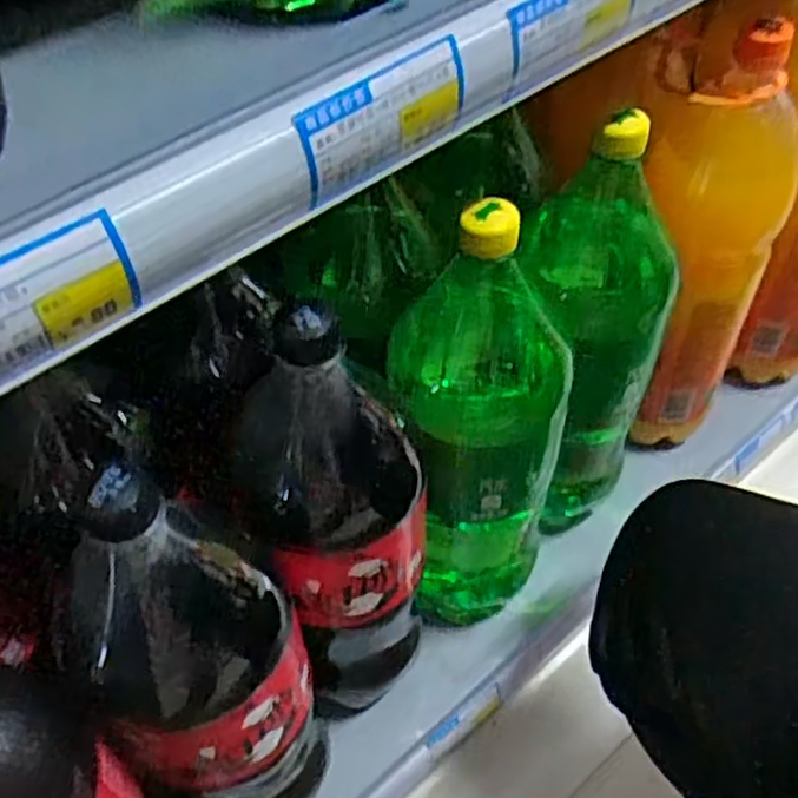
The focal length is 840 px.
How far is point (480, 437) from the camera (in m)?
0.480
